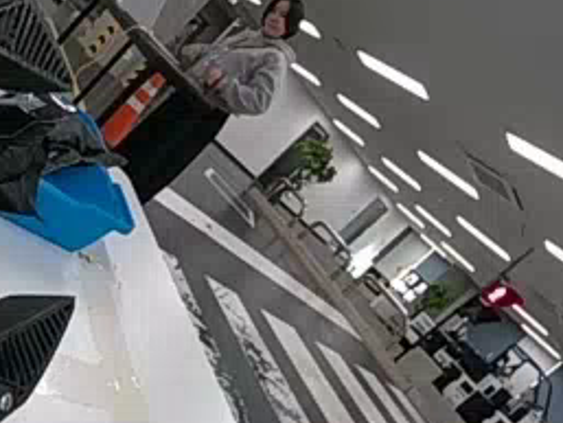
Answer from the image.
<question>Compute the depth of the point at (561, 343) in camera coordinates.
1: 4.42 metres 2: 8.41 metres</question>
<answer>2: 8.41 metres</answer>
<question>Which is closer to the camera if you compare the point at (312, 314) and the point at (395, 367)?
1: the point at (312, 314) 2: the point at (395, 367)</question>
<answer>1: the point at (312, 314)</answer>
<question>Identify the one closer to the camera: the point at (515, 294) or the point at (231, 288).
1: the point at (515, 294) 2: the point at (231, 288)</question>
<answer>2: the point at (231, 288)</answer>
